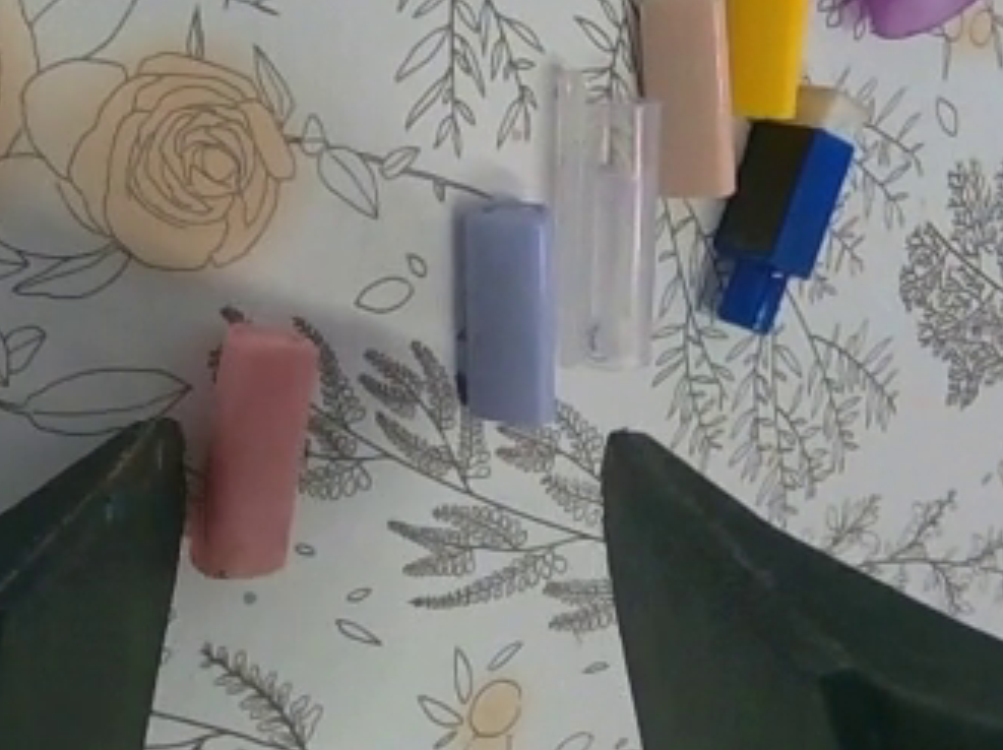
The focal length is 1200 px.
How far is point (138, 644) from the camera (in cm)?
12.6
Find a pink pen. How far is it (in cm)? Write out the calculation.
Location: (263, 382)
Opposite edges: (233, 576), (274, 330)
Size in the image = √((274 - 233)² + (576 - 330)²) = 249 px
Actual size ≈ 3.3 cm
Depth = focal length × actual size / size in the image = 1200 × 3.3 / 249 = 15.9 cm
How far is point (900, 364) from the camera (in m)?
0.230
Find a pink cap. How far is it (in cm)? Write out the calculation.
Location: (684, 22)
Opposite edges: (646, 96), (731, 91)
Size in the image = √((731 - 646)² + (96 - 91)²) = 85 px
Actual size ≈ 1.2 cm
Depth = focal length × actual size / size in the image = 1200 × 1.2 / 85 = 16.9 cm
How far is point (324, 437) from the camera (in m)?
0.165
